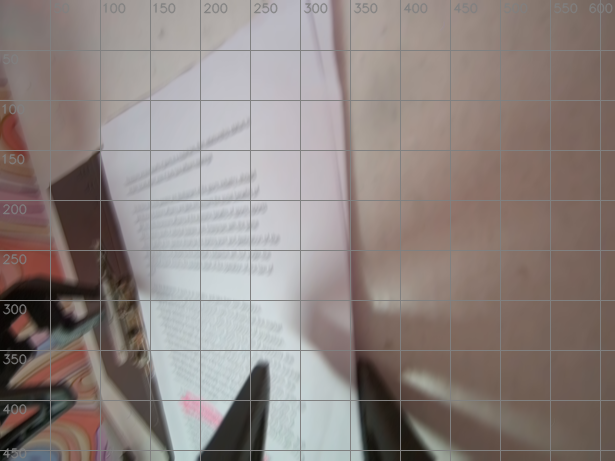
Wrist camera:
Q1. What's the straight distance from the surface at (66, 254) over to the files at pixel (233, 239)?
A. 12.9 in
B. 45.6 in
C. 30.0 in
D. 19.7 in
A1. D

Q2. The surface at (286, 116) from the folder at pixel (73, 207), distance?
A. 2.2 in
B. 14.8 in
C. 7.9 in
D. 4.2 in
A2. B

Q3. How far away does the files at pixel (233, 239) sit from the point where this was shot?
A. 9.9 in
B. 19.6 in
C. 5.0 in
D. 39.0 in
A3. C

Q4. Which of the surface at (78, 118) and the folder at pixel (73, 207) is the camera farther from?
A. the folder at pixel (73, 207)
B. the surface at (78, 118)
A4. A

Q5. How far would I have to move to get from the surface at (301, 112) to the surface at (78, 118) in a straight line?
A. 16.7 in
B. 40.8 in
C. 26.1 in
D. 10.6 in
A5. D

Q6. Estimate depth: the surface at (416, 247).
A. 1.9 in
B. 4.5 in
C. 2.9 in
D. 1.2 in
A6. C

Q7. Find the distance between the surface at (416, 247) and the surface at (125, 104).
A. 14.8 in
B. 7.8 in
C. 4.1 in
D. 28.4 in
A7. B

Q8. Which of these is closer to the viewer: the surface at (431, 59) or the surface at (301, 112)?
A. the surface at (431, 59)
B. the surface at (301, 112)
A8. A

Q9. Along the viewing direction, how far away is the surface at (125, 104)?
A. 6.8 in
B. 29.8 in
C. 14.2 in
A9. A

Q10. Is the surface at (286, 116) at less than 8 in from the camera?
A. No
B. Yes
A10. B

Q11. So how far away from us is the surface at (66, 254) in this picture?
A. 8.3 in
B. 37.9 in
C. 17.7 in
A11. C

